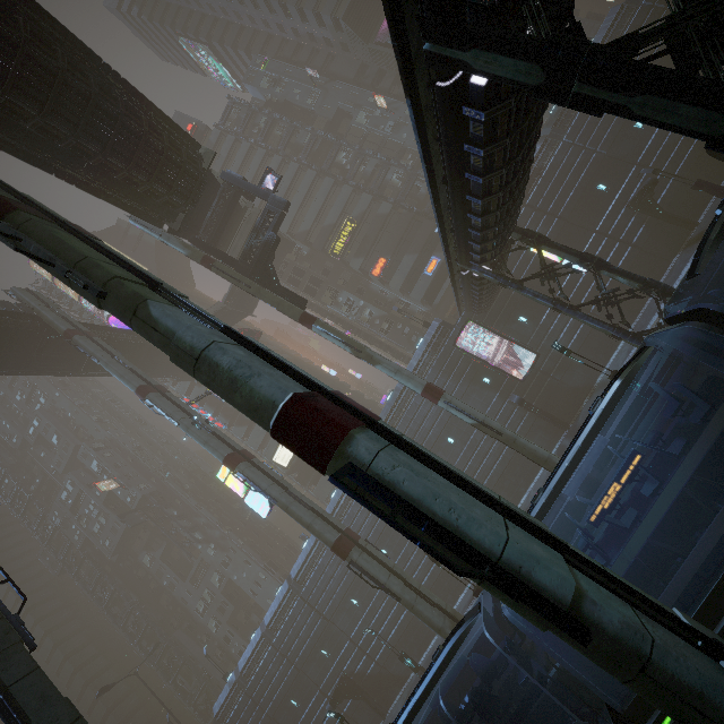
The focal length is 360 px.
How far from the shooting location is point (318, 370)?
6269 cm

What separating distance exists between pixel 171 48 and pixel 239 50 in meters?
24.4

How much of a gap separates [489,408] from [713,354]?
23105 mm

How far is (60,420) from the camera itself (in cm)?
6656

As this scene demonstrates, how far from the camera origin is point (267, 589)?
52.2 meters

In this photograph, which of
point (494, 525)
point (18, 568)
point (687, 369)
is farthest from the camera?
point (18, 568)

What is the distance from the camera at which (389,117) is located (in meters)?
49.0

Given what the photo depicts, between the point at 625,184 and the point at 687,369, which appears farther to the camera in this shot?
the point at 625,184

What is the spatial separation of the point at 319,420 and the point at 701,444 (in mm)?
8039

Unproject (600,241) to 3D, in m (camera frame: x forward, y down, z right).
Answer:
(29.47, -9.81, 19.38)

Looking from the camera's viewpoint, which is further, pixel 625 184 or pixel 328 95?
pixel 328 95

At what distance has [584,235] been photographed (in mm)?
30031

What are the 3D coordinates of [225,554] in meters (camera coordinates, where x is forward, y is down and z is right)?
(54.69, 29.14, -20.59)

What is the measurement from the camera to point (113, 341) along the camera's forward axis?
3781 cm

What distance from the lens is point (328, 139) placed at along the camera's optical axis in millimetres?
49969

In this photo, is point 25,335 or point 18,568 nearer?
point 25,335

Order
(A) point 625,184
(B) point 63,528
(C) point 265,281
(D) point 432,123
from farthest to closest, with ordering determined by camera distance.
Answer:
(B) point 63,528 > (A) point 625,184 > (C) point 265,281 > (D) point 432,123

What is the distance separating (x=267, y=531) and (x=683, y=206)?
6634 cm

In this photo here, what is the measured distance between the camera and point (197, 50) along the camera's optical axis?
216 feet

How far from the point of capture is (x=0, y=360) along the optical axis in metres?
29.9

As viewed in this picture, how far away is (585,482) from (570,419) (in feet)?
43.4

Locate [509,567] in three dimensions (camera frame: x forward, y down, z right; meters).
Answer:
(4.54, 2.58, 1.85)

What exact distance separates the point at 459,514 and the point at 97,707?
90.3 metres
